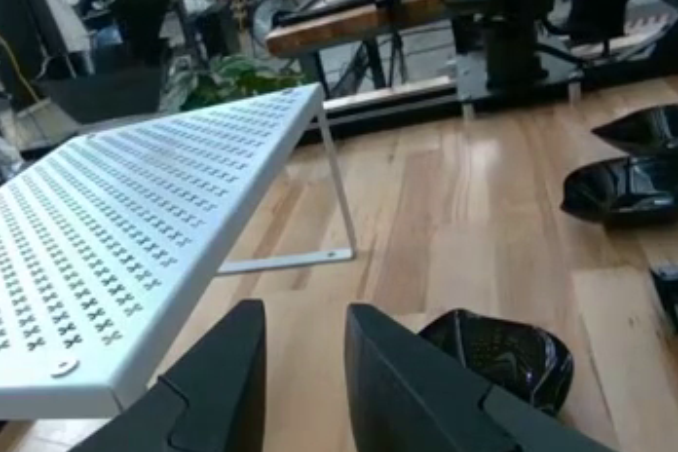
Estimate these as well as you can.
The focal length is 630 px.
How much do the fingers need to go left or right to get in line with the glossy black wavy-edged mini plate located at column 628, row 191? Answer in cm. Number only. Positive means left.
-24.1
How far is the glossy black wavy-edged mini plate located at column 628, row 191 beyond where the jaws currently end, along the gripper axis? Answer in cm. Number only.
31.3
